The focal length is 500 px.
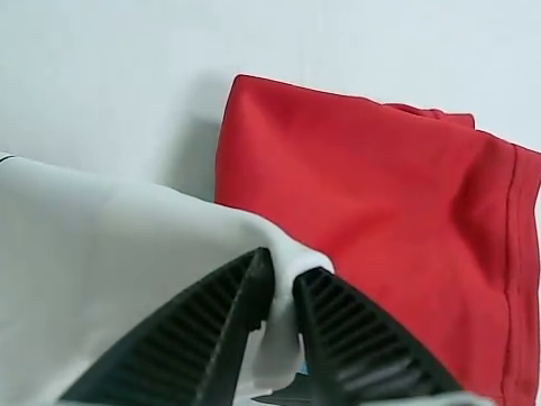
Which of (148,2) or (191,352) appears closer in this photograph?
(191,352)

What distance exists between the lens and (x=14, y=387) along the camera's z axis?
0.744 feet

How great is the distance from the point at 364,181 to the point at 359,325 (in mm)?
166

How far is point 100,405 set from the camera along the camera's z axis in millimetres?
84

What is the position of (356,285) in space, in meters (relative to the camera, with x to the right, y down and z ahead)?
(0.041, 0.040, 0.242)

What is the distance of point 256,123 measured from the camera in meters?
0.261

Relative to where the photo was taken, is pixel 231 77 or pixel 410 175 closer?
pixel 410 175

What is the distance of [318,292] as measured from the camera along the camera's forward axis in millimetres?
123

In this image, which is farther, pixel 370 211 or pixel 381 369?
pixel 370 211

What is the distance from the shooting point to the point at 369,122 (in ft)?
0.870

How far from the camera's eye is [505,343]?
0.804 ft

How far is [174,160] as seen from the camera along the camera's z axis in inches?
11.69

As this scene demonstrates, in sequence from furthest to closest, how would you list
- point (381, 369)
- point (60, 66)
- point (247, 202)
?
1. point (60, 66)
2. point (247, 202)
3. point (381, 369)

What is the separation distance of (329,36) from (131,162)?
0.156m

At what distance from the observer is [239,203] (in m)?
0.240

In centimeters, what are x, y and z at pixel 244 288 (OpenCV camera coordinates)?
(-0.6, 2.0, 12.1)

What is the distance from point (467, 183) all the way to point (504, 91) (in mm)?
130

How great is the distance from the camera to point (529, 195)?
267mm

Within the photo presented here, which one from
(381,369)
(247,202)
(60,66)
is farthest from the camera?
(60,66)

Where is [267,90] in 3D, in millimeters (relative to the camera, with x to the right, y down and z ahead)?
(-1, -60, 268)

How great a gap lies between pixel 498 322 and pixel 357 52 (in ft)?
0.645

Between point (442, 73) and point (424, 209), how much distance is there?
13.5 cm
